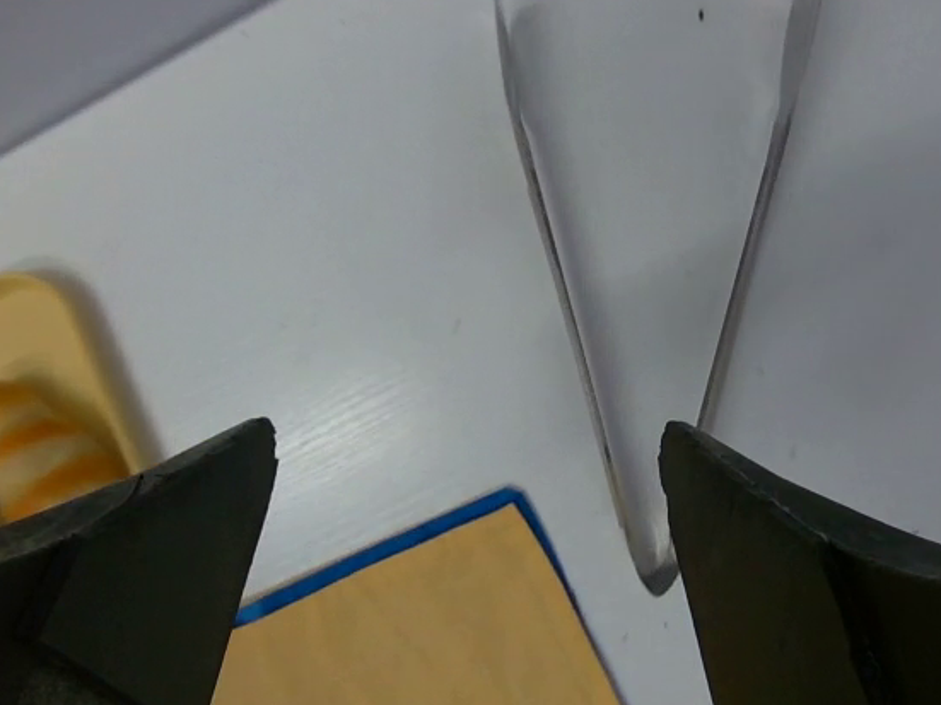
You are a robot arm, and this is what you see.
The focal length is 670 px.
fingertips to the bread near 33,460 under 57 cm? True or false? true
